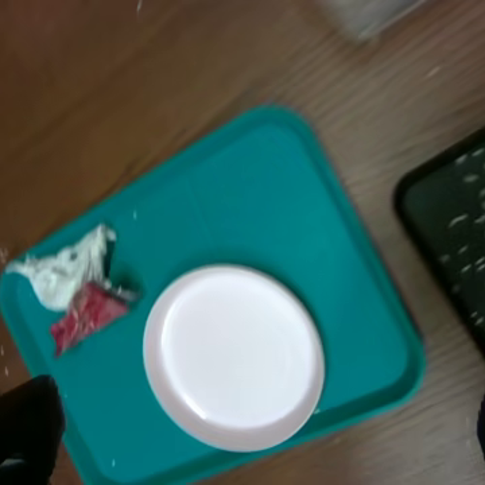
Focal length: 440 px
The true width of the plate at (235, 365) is 18.9 cm.
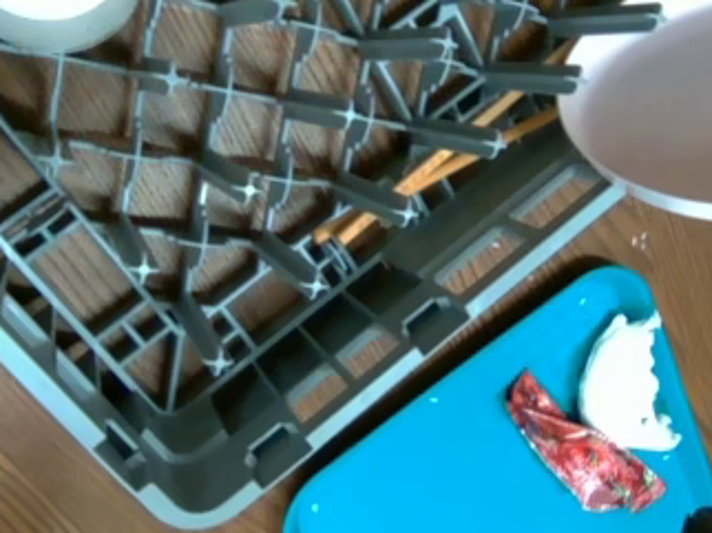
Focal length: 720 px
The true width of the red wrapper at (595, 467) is 4.1 cm.
